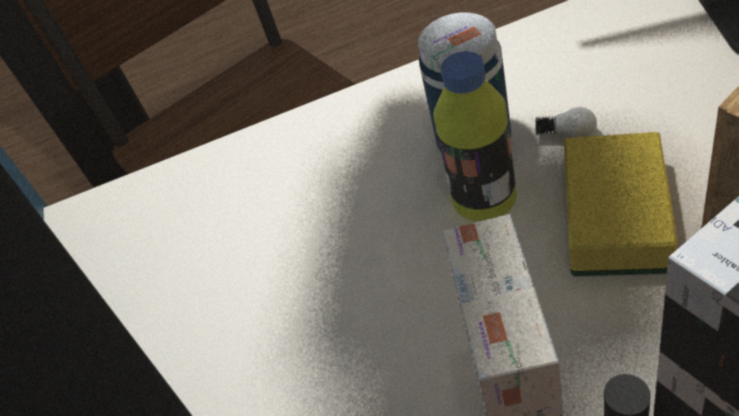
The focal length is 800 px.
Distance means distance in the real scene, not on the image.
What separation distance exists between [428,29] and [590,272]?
0.23 metres

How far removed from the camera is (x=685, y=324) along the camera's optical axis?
0.37m

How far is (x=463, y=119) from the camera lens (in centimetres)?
56.8

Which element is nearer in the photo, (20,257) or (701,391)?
(20,257)

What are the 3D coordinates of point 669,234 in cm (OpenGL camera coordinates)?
(20.8, -1.8, -55.4)

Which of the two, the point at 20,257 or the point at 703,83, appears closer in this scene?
the point at 20,257

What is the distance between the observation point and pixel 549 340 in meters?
0.37

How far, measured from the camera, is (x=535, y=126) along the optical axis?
67.2 centimetres

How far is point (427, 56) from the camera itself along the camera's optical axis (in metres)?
0.62

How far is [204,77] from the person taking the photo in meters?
2.45

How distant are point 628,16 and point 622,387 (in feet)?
1.45

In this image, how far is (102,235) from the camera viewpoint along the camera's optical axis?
73.0 centimetres

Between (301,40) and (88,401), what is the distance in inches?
90.43

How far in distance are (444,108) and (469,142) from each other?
1.19 inches

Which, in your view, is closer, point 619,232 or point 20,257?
point 20,257

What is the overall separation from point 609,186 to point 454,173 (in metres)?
0.12

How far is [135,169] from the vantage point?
1514 millimetres

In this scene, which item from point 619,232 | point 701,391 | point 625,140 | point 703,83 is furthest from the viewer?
point 703,83

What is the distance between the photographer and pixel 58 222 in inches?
29.72

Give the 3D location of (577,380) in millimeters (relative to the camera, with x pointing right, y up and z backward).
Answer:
(140, -116, -536)

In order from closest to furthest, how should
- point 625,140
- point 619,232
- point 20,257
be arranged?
point 20,257
point 619,232
point 625,140

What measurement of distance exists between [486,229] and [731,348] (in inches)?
5.14

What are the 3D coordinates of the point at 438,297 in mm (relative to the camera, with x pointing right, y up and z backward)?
(52, -68, -605)
